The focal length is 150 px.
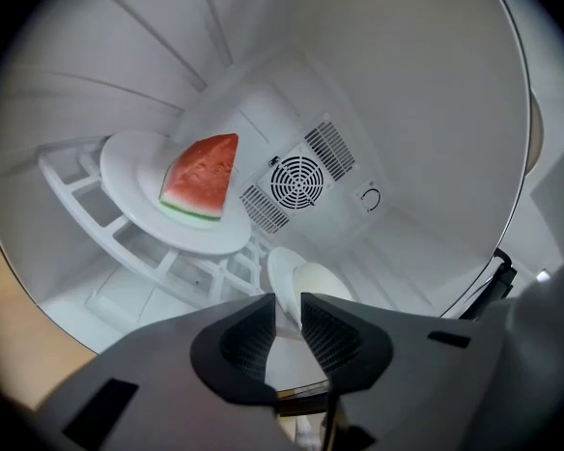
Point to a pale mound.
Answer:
[317,287]

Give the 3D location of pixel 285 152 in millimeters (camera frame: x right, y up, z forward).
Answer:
(4, 103, 191)

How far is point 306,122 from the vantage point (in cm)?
17.3

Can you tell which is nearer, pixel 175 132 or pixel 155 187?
pixel 155 187

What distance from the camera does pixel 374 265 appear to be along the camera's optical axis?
0.220 m

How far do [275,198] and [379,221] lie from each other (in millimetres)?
209

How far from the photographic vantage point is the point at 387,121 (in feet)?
0.409

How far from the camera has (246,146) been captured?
18.2cm

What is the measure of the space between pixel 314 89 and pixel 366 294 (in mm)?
312

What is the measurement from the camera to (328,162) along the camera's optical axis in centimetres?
20.4

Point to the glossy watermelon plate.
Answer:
(127, 157)

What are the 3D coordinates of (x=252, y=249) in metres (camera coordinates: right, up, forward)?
(-0.033, -0.027, 0.159)

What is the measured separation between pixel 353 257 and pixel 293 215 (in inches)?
5.63

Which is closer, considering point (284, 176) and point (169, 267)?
point (169, 267)

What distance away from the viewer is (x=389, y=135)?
0.461 feet

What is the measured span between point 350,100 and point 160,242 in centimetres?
25.2

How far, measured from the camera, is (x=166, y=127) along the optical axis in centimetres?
12.4

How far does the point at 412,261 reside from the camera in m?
0.174

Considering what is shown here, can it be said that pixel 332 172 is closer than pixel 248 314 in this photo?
No

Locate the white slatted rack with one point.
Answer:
[88,197]
